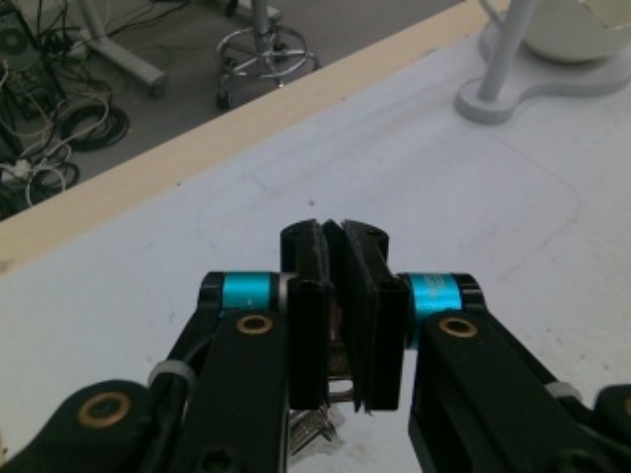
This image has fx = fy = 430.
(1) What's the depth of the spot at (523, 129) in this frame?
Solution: 0.43 m
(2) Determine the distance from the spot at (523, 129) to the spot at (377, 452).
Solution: 0.34 m
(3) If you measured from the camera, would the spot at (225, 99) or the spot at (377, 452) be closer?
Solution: the spot at (377, 452)
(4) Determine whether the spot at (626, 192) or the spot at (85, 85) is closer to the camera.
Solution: the spot at (626, 192)
